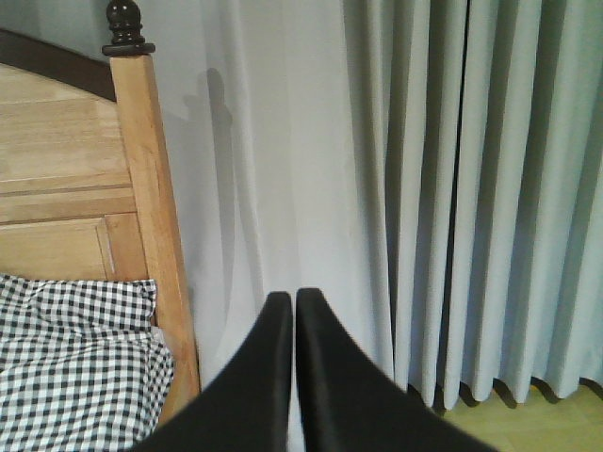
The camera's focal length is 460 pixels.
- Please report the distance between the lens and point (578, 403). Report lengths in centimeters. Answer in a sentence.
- Relative to the camera, point (578, 403) sits at a depth of 136.4 centimeters.
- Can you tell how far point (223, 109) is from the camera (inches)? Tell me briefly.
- Looking through the camera, point (223, 109) is about 37.3 inches away.
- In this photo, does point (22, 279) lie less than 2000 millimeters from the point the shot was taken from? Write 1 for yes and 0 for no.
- 1
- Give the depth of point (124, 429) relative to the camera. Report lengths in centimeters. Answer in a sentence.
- The estimated depth of point (124, 429) from the camera is 69.2 centimeters.
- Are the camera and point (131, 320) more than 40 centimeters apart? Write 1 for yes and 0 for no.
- 1
